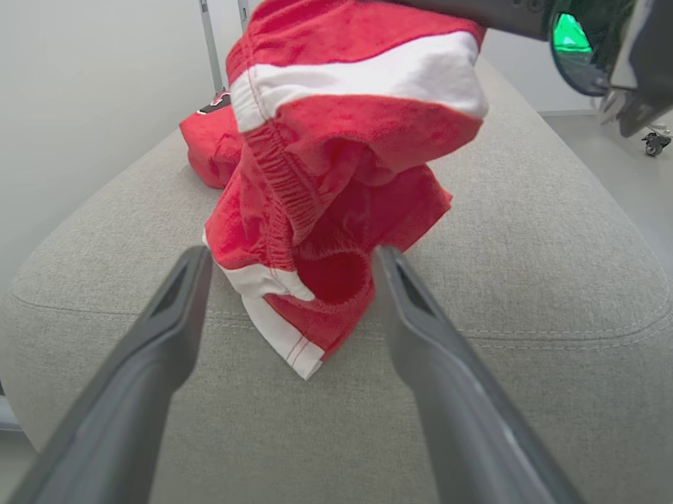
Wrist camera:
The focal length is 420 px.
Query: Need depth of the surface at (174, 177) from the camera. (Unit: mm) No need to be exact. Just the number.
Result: 408
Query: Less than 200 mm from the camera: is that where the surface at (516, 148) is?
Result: no
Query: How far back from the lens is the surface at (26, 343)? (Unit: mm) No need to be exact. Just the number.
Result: 311
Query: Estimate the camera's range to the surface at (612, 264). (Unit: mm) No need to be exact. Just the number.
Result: 279
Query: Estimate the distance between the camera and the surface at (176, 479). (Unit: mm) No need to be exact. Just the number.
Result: 337
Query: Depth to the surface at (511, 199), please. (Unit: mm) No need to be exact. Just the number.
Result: 328
